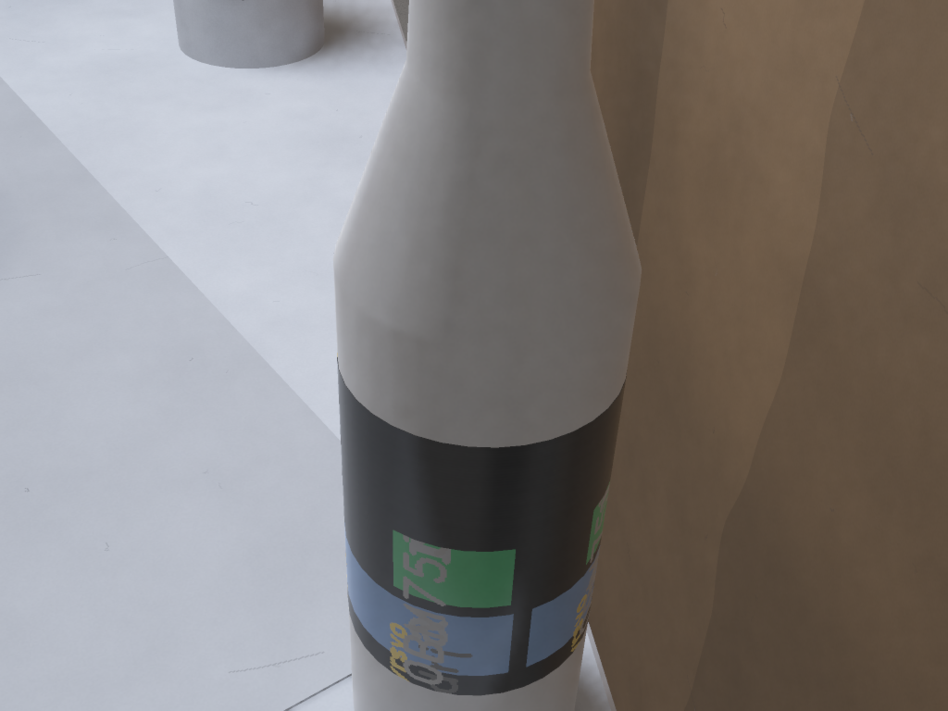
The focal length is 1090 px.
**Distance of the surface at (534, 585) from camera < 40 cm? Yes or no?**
yes

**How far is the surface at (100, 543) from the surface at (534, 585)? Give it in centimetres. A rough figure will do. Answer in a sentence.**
From the surface at (100, 543) to the surface at (534, 585) it is 16 cm.

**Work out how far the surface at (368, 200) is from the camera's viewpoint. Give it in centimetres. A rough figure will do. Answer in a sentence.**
By my estimate, the surface at (368, 200) is 20 cm from the camera.

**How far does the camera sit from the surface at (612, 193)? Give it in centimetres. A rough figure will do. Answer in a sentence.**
The distance from the camera to the surface at (612, 193) is 20 cm.

